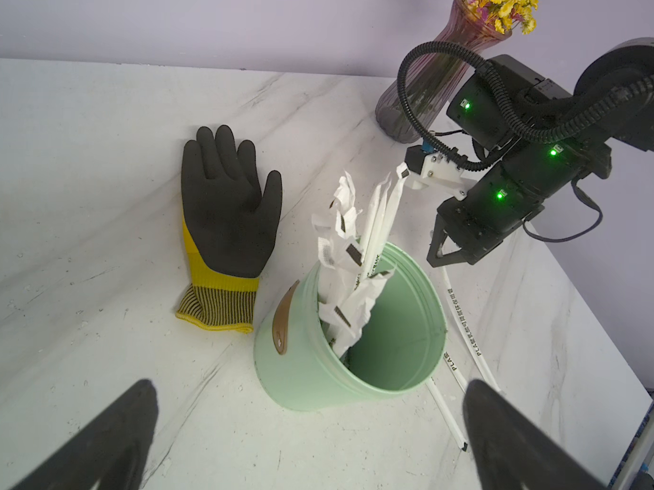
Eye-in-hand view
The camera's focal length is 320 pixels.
Prompt: What's the offset between my fingertips and the straws @ (x=352, y=252), per axis of my own frame? A rough figure will do.
Response: Right: 18 mm, up: 6 mm, forward: 65 mm

Prompt: In the direction the gripper is pointing, how far off is the storage container @ (x=310, y=369)? A rough figure will do.
Response: 89 mm

